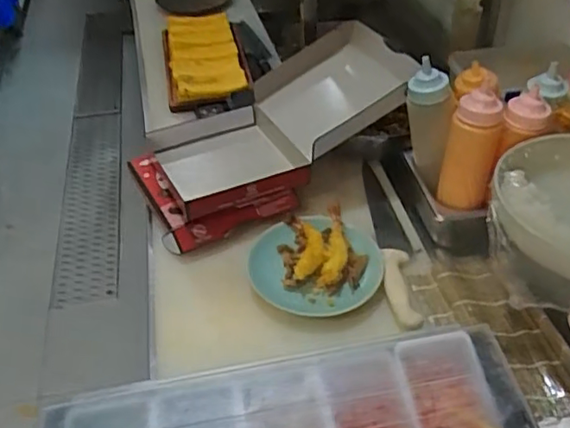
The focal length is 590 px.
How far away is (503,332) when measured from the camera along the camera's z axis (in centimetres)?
75.3

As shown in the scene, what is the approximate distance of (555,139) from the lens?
2.462 feet

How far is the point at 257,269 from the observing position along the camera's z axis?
32.69 inches

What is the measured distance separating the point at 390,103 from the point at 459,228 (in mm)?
214

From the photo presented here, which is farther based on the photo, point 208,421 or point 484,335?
point 484,335

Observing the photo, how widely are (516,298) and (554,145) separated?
0.681 ft

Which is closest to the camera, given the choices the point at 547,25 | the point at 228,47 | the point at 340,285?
the point at 340,285

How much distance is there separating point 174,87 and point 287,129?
31.4 centimetres

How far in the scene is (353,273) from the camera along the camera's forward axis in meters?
0.814

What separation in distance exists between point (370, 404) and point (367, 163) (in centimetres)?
50.3

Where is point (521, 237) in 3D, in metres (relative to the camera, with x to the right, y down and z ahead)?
(0.263, 0.026, 0.654)

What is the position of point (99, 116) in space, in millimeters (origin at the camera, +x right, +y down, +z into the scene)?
(-857, -453, 2720)

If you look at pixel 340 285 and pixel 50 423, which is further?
pixel 340 285

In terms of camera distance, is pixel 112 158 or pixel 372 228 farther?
pixel 112 158

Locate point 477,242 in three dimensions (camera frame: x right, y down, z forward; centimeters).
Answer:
(28.7, 4.3, 87.9)

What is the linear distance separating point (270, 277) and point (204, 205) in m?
0.146

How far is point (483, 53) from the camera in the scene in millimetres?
1036

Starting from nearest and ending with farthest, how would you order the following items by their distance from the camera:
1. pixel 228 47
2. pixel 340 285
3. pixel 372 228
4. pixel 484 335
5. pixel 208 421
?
pixel 208 421
pixel 484 335
pixel 340 285
pixel 372 228
pixel 228 47

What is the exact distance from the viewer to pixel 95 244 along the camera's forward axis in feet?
6.723

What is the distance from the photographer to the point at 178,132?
1.026 meters

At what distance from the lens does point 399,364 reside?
24.74 inches

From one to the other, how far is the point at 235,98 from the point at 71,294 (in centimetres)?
119.9

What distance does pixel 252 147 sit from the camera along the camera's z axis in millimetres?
1014
